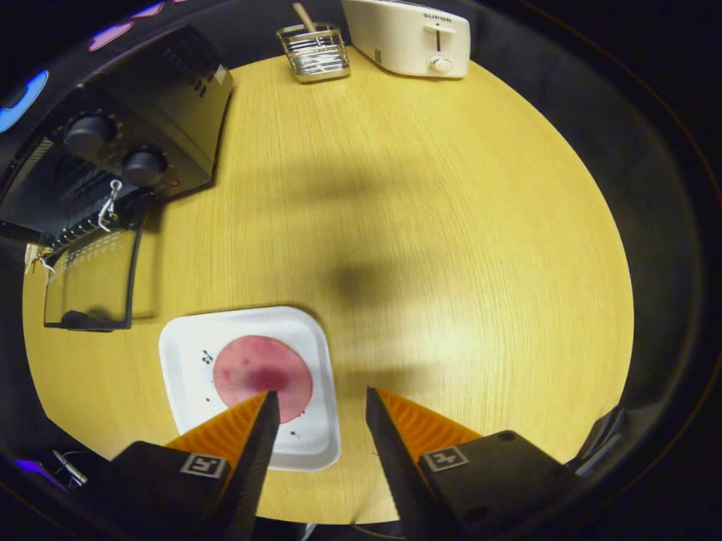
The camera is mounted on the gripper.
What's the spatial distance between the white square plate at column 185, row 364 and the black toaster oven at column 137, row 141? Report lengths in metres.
0.239 m
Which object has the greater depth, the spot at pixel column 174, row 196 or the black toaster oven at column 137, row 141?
the spot at pixel column 174, row 196
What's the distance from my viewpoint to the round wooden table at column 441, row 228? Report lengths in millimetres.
216 mm
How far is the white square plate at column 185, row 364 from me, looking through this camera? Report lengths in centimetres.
18.3 cm
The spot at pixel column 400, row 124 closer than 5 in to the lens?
no
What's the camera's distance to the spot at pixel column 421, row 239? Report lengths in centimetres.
21.4 cm
